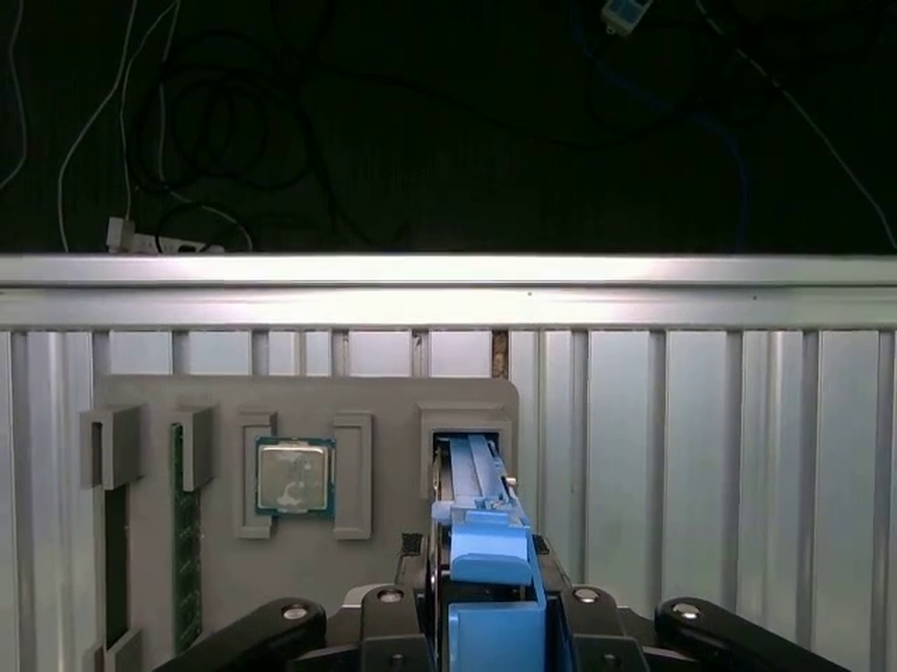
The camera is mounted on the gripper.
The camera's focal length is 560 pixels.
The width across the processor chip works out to 4 cm.
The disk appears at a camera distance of 12 cm.
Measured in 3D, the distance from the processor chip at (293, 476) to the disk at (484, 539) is 16 cm.
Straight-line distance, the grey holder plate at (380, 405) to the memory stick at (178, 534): 11 cm.
